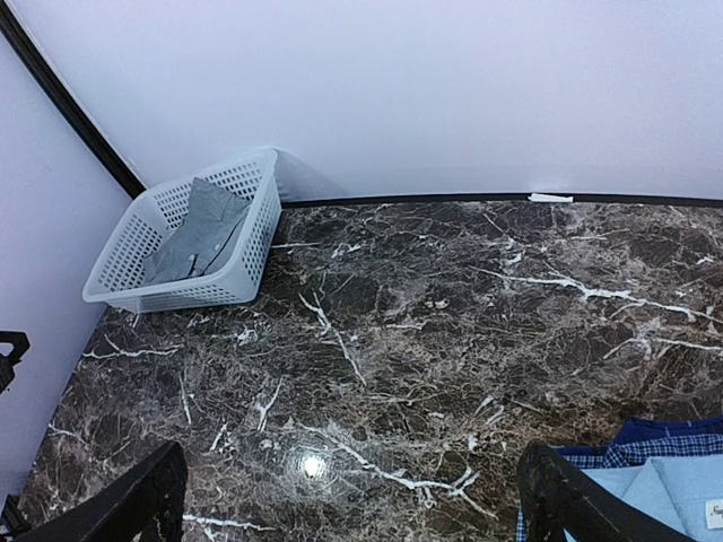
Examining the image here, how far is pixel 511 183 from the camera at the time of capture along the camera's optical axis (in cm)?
51.3

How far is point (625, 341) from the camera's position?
1.076 ft

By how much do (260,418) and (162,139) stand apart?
0.533 metres

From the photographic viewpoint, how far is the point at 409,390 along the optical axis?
388mm

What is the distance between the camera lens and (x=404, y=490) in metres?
0.325

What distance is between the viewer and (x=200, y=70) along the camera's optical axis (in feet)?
1.619

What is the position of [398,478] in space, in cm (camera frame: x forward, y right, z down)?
(33.4, 4.5, 19.8)

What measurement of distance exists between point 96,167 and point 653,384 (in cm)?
100.3

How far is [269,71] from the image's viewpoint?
474 mm

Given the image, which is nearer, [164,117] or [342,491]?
[342,491]

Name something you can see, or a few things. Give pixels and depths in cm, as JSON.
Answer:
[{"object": "dark blue shirt", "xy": [667, 434], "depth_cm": 23.9}]

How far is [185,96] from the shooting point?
541 millimetres

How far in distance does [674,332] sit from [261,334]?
1.645 ft

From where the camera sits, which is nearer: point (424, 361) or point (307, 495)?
point (307, 495)

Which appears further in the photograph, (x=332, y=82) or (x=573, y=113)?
(x=332, y=82)

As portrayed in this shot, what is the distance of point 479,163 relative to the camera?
50.3 cm

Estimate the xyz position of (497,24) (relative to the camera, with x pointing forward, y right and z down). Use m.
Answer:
(0.341, 0.159, -0.269)

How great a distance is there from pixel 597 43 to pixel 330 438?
1.705 feet
